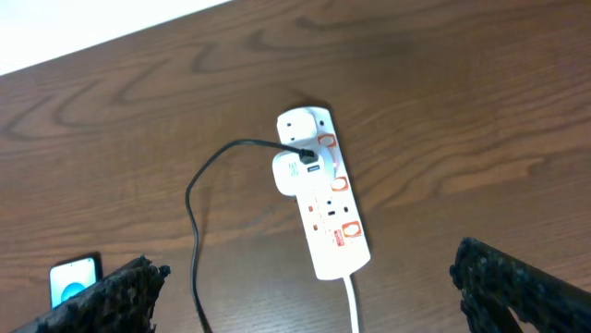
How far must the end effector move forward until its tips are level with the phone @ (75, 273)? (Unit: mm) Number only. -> 237
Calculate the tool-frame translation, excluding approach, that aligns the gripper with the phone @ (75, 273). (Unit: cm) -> 30.2 to the left / 23.5 down
